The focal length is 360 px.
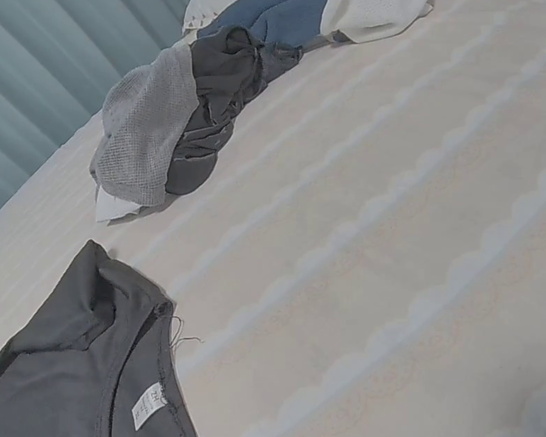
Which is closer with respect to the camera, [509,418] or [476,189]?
[509,418]

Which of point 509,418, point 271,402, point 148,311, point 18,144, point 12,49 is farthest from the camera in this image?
point 18,144

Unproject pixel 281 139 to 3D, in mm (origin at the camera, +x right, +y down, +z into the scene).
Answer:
(10, -78, 372)

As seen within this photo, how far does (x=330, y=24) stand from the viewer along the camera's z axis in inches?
17.43

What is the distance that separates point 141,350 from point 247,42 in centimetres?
41.9

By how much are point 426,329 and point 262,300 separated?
0.342 ft

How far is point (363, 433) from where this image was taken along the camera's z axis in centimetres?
14.7

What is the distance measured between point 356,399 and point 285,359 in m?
0.048

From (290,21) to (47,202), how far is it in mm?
594

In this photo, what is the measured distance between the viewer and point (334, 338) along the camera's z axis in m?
0.191

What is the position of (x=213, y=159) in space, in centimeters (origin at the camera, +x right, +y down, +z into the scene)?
(-6.4, -6.5, 40.3)

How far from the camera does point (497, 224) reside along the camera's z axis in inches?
7.79

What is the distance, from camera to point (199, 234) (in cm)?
32.0

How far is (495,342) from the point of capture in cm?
15.3

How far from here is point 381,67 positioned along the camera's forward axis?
385 mm

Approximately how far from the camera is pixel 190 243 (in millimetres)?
317

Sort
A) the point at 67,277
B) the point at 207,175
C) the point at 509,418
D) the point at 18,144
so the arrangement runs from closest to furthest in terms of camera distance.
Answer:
the point at 509,418, the point at 67,277, the point at 207,175, the point at 18,144

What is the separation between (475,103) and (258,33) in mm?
313

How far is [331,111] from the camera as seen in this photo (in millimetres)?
367

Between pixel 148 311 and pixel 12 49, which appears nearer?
pixel 148 311

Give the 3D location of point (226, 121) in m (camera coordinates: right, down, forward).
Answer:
(-0.053, -0.119, 0.447)

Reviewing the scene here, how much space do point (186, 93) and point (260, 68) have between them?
0.418 ft

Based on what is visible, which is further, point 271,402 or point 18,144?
point 18,144
